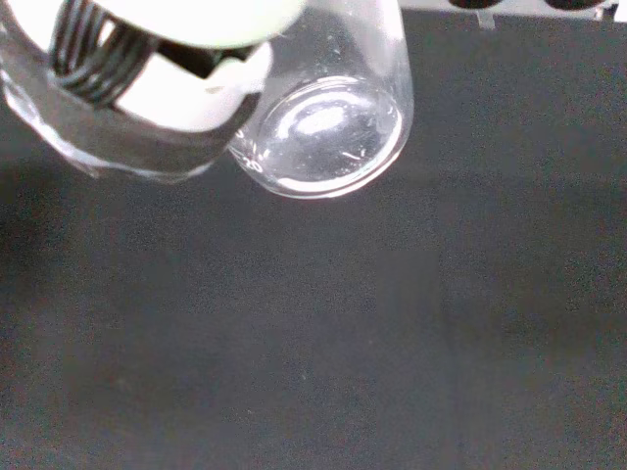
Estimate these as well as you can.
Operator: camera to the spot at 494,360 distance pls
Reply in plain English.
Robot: The photo places the spot at 494,360 at a depth of 15 in.
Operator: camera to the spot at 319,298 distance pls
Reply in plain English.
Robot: The photo places the spot at 319,298 at a depth of 16 in.
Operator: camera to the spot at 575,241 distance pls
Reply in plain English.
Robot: The photo places the spot at 575,241 at a depth of 18 in.
